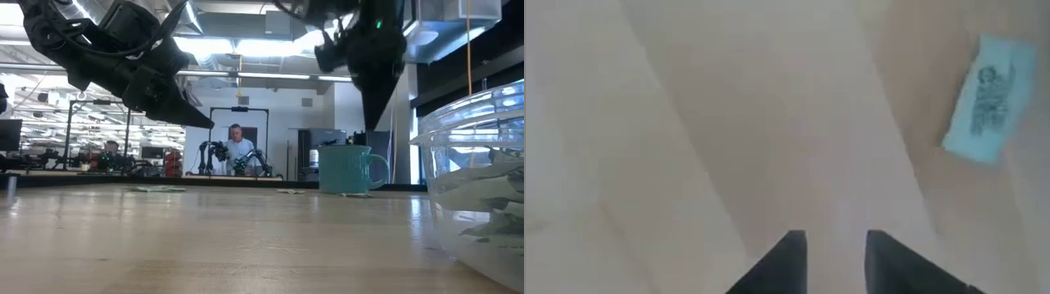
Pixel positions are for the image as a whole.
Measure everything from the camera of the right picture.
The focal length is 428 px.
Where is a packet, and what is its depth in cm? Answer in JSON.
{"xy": [986, 100], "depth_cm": 20.6}
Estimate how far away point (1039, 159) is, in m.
0.221
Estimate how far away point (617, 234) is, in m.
0.197
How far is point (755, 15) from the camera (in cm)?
18.4
